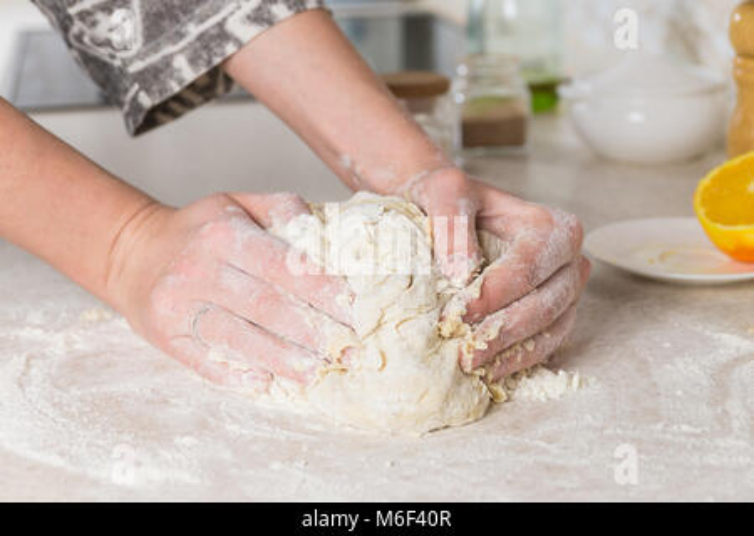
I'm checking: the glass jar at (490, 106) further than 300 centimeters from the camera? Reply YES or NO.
NO
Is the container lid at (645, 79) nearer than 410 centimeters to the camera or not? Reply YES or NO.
YES
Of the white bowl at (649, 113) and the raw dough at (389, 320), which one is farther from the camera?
the white bowl
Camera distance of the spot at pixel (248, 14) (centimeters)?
~139.1 centimeters
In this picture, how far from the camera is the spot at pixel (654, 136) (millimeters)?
~1738 millimeters
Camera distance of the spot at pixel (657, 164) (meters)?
~1.779 meters
